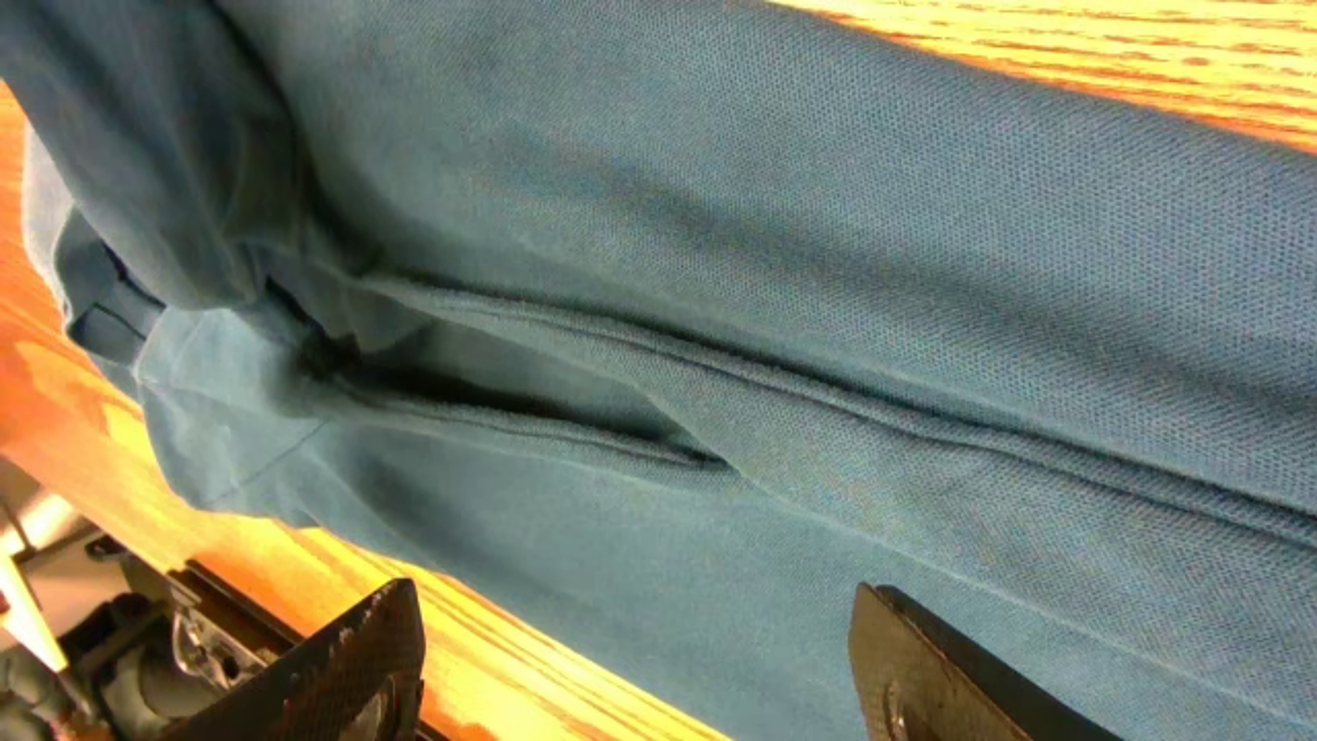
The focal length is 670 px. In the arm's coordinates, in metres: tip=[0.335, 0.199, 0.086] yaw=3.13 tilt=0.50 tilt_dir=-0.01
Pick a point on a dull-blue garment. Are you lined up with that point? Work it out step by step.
Dull-blue garment: at (706, 311)
Going straight down, the gripper lands at: (813, 398)
Error right in the image ≈ -0.031 m
Error up in the image ≈ 0.014 m
Image right, in the arm's axes = (cos(yaw), sin(yaw)) = (cos(3.13), sin(3.13)) = (-1.000, 0.012)
Image up, in the arm's axes = (-sin(yaw), cos(yaw)) = (-0.012, -1.000)
Move = error right · image right + error up · image up = -0.031 · (-1.000, 0.012) + 0.014 · (-0.012, -1.000) = (0.031, -0.014) m
New position = tip + move = (0.335, 0.199) + (0.031, -0.014) = (0.366, 0.185) m
Distance to move = √(0.031² + (-0.014)²) = 0.034 m
Lined up (within 0.02 m)? 0.034 ≥ 0.02, so no
